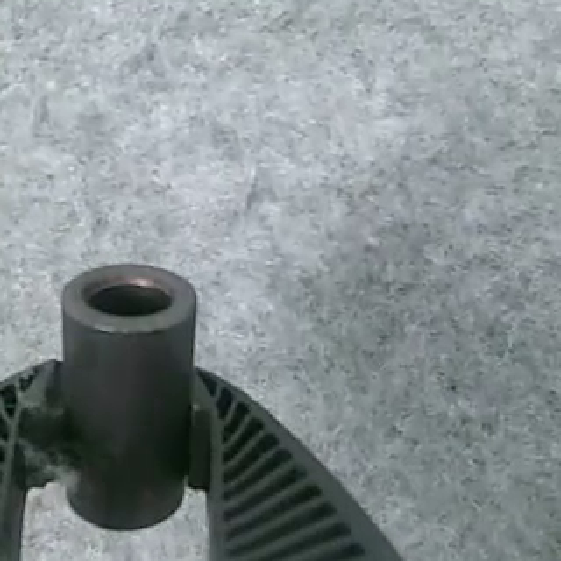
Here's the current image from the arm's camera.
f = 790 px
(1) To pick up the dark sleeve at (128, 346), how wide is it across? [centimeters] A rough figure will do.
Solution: ~2 cm
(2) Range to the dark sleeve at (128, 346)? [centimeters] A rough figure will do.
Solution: ~11 cm
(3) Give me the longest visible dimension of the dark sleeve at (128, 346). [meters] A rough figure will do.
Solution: ~0.04 m
